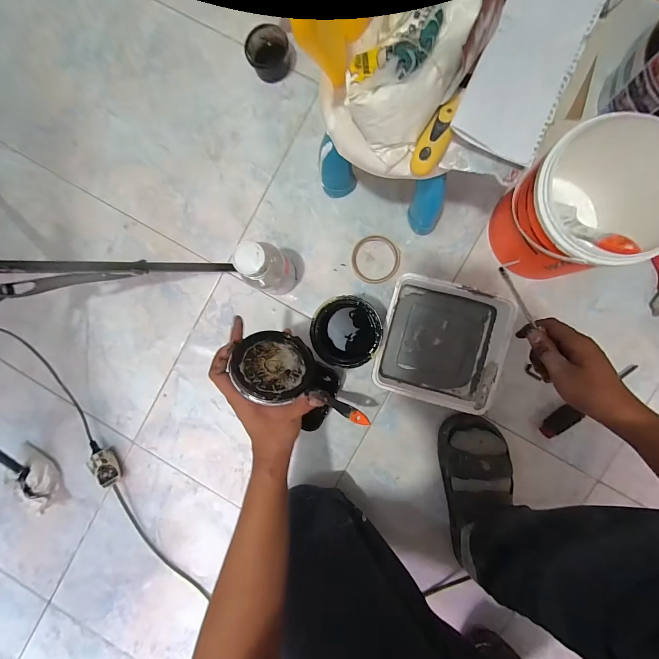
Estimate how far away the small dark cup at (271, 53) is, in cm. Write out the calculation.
Endpoints: (268, 23), (268, 83)
Actual span ≈ 11.0 cm
Span in pixels = 83 - 23 = 60 px
Focal length ≈ 330 px
Depth = focal length × actual span / span in pixels = 330 × 11.0 / 60 = 60.5 cm
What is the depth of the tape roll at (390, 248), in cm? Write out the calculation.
Endpoints: (350, 259), (400, 259)
Actual span ≈ 9.1 cm
Span in pixels = 400 - 350 = 50 px
Depth = focal length × actual span / span in pixels = 330 × 9.1 / 50 = 60.1 cm
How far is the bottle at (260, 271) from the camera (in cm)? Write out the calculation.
Endpoints: (234, 251), (297, 282)
Actual span ≈ 11.5 cm
Span in pixels = √((297 - 234)² + (282 - 251)²) = 70 px
Depth = focal length × actual span / span in pixels = 330 × 11.5 / 70 = 54.2 cm
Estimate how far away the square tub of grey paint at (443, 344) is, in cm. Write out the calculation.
Endpoints: (385, 323), (506, 357)
Actual span ≈ 21.6 cm
Span in pixels = √((506 - 385)² + (357 - 323)²) = 126 px
Depth = focal length × actual span / span in pixels = 330 × 21.6 / 126 = 56.6 cm
